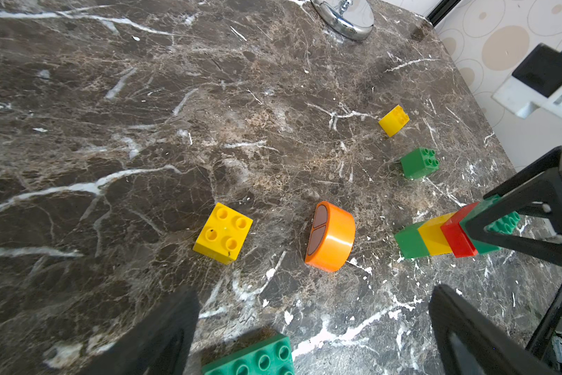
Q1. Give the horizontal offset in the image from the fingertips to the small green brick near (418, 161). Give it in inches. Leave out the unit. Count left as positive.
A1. -6

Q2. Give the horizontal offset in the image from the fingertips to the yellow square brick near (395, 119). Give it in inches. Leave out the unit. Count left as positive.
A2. -5

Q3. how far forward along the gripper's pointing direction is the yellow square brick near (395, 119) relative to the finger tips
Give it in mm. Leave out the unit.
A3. 311

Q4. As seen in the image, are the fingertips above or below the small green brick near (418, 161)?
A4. below

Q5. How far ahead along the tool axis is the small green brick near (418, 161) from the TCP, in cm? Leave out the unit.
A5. 25

